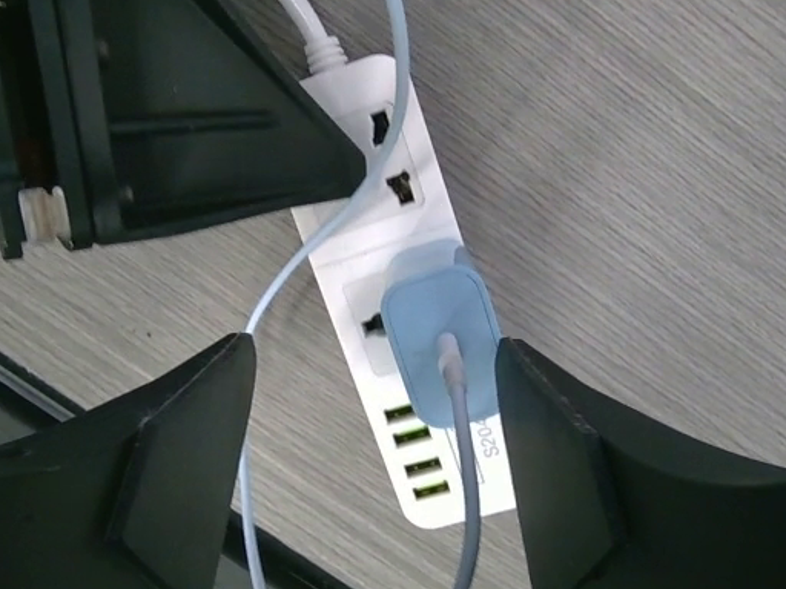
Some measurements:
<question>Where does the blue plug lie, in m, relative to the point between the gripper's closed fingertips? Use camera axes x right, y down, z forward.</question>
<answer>(0.016, -0.013, 0.000)</answer>
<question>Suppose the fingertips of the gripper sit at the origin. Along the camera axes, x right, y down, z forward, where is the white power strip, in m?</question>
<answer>(0.011, -0.037, 0.038)</answer>
